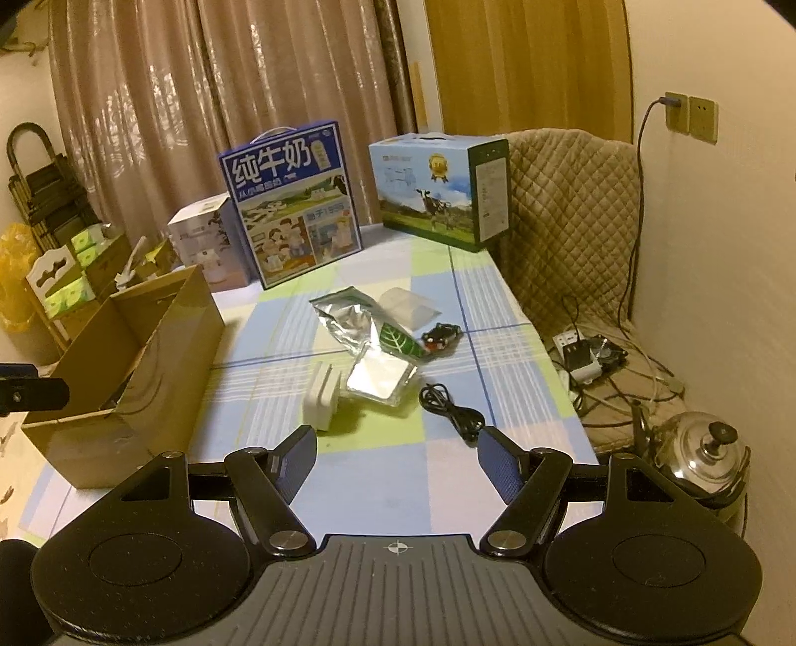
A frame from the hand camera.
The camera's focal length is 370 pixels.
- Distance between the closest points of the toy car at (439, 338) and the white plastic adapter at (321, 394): 11.8 cm
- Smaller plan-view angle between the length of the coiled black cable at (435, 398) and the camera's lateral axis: 63°
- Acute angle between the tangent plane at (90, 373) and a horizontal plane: 90°
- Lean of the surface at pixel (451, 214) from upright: 0°
